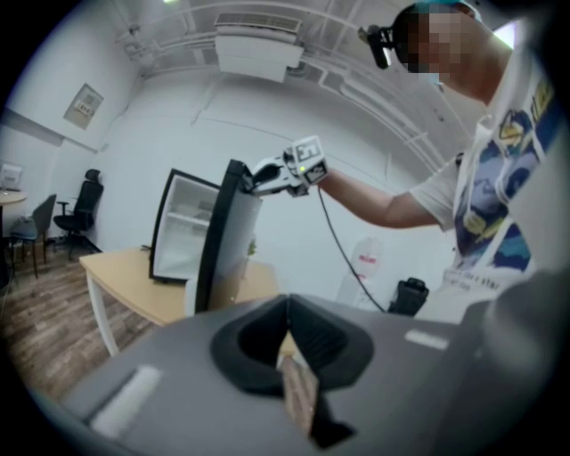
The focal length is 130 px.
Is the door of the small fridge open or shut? The fridge door is open.
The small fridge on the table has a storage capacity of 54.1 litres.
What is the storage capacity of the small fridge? 54.1 litres
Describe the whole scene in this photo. A person wearing a head-mounted device and a white patterned top reaches toward a small fridge with a gripper device on their hand. The fridge stands on a table in a white-walled room with chairs in the background. Dark gripper jaws are visible in the foreground.
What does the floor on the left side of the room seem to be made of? It seems to be made of wood or wood-look planks.
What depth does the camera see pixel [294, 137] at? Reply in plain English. I'd estimate 4.5 ft.
